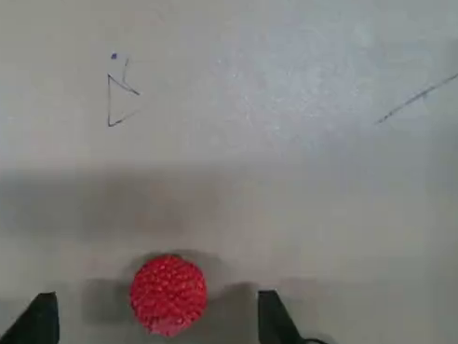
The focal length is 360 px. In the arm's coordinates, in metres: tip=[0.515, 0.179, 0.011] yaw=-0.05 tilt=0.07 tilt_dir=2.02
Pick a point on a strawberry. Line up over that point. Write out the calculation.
Strawberry: at (168, 294)
Where the gripper would land: (161, 295)
Error right in the picture ≈ 0.005 m
Error up in the picture ≈ 0.006 m
Picture right, in the arm's axes = (cos(yaw), sin(yaw)) = (cos(-0.05), sin(-0.05)) = (0.999, -0.050)
Picture up, in the arm's axes = (-sin(yaw), cos(yaw)) = (0.050, 0.999)
Move = error right × picture right + error up × picture up = 0.005 × (0.999, -0.050) + 0.006 × (0.050, 0.999) = (0.005, 0.006) m
New position = tip + move = (0.515, 0.179) + (0.005, 0.006) = (0.520, 0.185) m
Length of the move = √(0.005² + 0.006²) = 0.008 m
Lined up to begin with (within 0.02 m)? 0.008 < 0.02, so yes
